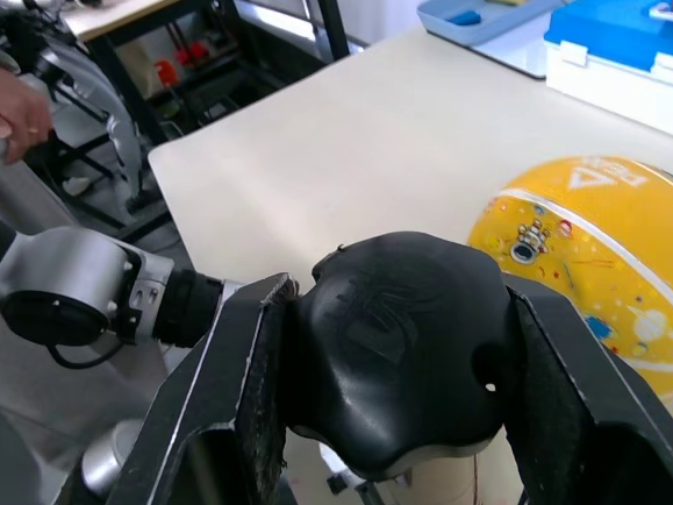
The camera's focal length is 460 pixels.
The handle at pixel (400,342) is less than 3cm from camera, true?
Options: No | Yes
No
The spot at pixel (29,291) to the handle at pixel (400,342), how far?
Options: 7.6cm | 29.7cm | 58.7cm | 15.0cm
29.7cm
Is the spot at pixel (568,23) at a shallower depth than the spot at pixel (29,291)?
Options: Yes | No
No
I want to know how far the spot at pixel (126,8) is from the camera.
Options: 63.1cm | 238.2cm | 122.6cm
122.6cm
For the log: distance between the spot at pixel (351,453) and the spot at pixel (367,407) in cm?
0.7cm.
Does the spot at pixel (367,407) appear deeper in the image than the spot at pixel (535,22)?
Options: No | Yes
No
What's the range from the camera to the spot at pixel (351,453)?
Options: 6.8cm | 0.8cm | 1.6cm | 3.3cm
6.8cm
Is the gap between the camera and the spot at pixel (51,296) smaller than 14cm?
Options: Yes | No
No
